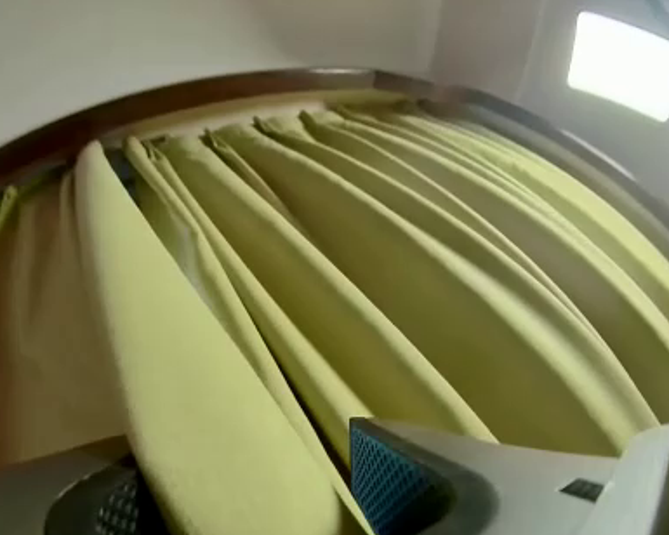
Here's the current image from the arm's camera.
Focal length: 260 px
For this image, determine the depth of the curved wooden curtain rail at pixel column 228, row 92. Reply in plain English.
67.8 cm, roughly.
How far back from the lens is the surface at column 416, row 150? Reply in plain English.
The surface at column 416, row 150 sits about 67.8 cm away.
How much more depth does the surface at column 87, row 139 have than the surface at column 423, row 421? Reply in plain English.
25.3 cm more distance.
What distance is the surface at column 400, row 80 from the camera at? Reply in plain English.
The surface at column 400, row 80 sits about 94.7 cm away.
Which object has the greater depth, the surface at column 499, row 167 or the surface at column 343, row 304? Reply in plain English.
Looks like the surface at column 499, row 167.
